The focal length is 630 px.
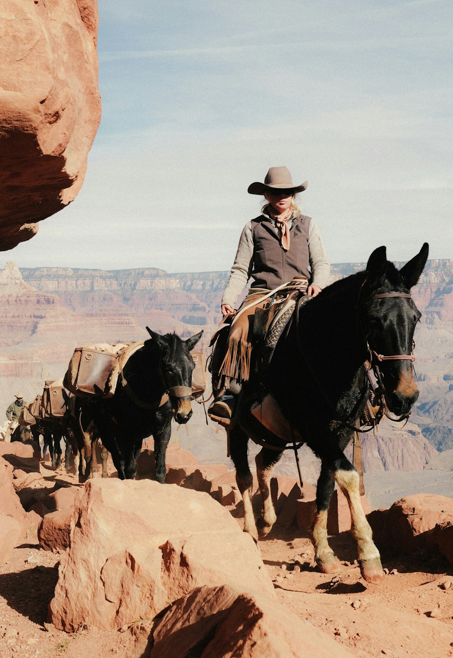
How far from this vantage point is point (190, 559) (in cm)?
361

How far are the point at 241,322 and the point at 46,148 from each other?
2.78 m

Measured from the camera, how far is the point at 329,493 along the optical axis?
562 cm

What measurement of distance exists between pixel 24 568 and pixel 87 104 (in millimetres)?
3729

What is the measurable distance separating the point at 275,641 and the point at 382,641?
1145 millimetres

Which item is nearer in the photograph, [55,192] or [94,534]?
[94,534]

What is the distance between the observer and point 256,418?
245 inches

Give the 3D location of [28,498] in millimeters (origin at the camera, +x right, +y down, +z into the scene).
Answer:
(-2594, 2219, 8234)

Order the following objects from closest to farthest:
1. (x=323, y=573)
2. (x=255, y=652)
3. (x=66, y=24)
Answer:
1. (x=255, y=652)
2. (x=66, y=24)
3. (x=323, y=573)

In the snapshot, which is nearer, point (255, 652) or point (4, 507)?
point (255, 652)

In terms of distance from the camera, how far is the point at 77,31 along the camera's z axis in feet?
14.4

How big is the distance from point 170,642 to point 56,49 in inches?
137

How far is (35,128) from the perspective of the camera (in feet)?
12.3

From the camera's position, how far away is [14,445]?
16.2 meters

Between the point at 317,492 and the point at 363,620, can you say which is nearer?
the point at 363,620

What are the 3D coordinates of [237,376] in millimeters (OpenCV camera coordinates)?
(104, 465, 6109)

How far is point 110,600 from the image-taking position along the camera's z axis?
3.69 meters

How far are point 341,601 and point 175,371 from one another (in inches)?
154

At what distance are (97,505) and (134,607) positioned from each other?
0.69 m

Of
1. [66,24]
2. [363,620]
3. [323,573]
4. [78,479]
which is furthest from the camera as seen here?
[78,479]

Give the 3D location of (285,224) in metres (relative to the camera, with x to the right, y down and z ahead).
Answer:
(0.60, -1.07, 6.41)

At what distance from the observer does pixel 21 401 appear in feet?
83.4

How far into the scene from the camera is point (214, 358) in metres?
6.77
